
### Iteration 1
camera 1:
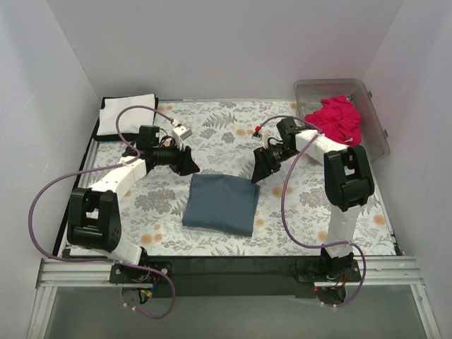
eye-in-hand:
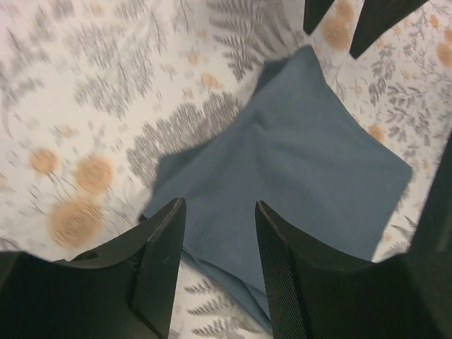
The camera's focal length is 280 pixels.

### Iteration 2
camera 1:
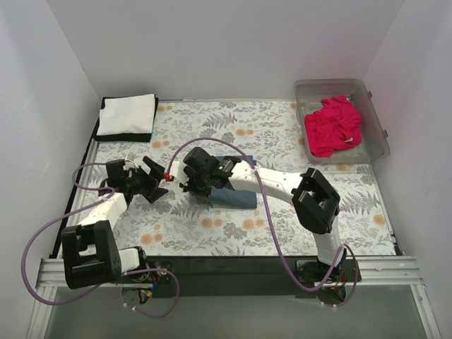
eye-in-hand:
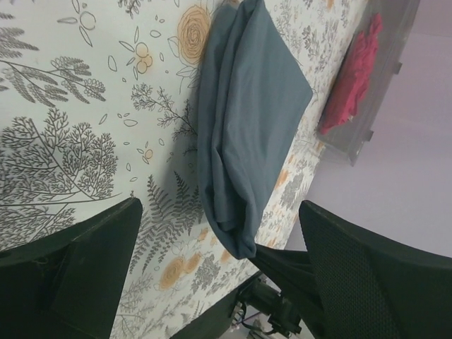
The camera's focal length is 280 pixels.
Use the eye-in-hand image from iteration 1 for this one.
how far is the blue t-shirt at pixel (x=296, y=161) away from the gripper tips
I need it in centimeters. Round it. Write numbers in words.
Fourteen centimetres

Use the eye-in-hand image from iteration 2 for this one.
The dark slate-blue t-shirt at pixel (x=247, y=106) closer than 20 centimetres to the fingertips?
Yes

